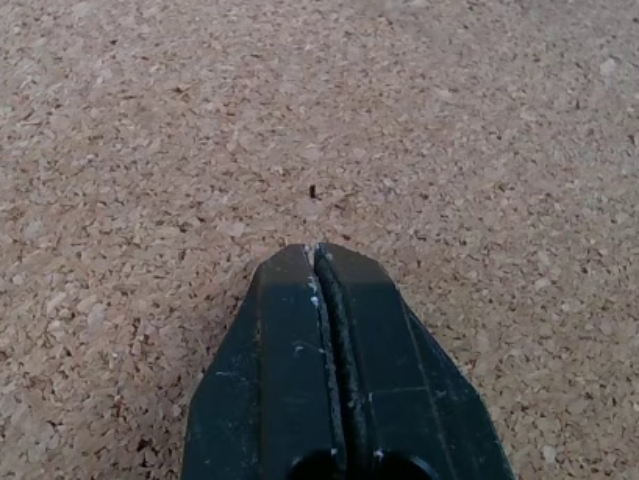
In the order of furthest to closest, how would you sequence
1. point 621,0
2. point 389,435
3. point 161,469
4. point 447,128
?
point 621,0, point 447,128, point 161,469, point 389,435

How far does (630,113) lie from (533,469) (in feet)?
0.296

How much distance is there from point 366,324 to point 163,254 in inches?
1.72

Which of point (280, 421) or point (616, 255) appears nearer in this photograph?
point (280, 421)

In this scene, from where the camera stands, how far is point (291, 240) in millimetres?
110

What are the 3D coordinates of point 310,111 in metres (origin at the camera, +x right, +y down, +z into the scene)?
(-0.002, -0.027, 0.130)

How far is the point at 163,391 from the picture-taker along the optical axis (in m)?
0.091

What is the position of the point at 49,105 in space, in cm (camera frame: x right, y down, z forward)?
(-5.5, -2.7, 11.9)

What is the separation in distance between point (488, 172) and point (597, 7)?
78mm

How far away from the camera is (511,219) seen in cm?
12.2

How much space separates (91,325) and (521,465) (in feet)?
0.222

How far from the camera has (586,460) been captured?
9.7 centimetres

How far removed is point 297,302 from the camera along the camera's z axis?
0.262ft

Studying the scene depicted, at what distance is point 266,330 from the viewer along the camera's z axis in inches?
2.92

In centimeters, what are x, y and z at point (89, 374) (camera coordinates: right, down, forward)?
(-3.4, 2.0, 9.0)

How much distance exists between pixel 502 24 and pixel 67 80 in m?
0.107

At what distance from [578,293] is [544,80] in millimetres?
58

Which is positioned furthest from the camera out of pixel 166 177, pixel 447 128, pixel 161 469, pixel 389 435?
pixel 447 128

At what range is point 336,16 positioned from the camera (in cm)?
15.1

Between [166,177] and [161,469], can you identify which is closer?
[161,469]

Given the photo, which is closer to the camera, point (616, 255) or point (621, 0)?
point (616, 255)

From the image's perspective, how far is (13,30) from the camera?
131 millimetres

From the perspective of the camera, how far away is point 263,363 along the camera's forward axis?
6.9 cm
